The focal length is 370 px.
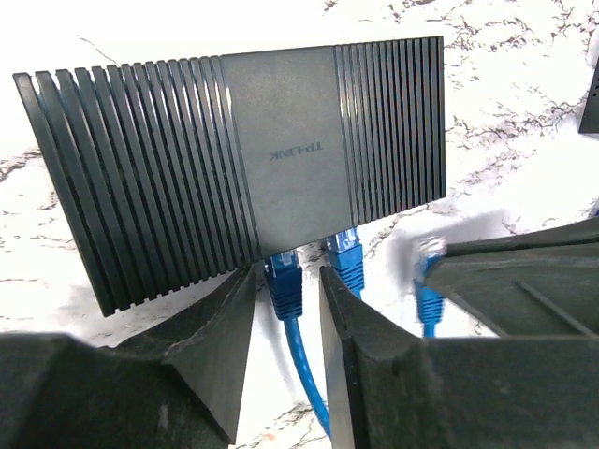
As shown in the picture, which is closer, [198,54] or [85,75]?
[85,75]

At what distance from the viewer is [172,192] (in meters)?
0.105

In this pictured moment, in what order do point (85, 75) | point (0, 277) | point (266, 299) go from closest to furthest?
point (85, 75) → point (0, 277) → point (266, 299)

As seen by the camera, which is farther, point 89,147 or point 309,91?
point 309,91

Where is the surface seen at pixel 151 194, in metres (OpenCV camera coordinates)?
(-0.042, -0.010, 0.102)

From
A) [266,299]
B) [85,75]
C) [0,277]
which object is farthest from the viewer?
[266,299]

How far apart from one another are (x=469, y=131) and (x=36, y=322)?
212 mm

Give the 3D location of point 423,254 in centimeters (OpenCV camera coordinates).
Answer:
(5.7, 1.2, 17.1)

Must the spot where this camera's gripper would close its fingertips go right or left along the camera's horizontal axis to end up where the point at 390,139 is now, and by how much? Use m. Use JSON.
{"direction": "right", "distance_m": 0.040}

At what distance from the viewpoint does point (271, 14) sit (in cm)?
13.3

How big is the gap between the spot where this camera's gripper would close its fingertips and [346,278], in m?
0.027

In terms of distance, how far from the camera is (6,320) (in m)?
0.115

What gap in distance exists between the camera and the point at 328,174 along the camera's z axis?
0.424 feet

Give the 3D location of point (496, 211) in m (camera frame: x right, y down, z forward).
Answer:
(0.121, -0.011, 0.226)

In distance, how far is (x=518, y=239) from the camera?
16.2 cm

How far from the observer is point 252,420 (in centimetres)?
17.1

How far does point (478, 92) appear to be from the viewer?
0.194 m

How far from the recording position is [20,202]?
0.360 feet

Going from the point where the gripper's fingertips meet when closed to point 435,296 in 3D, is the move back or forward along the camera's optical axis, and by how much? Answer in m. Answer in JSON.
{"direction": "forward", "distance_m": 0.020}

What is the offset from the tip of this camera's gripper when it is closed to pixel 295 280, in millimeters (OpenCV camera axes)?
(4, 2, -4)

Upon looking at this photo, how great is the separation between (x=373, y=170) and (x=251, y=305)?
0.068 meters

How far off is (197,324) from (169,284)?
30mm

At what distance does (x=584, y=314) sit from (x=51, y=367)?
7.29 inches

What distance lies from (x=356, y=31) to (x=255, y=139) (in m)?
0.076

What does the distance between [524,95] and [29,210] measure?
24.9 cm

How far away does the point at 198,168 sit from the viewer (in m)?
0.107
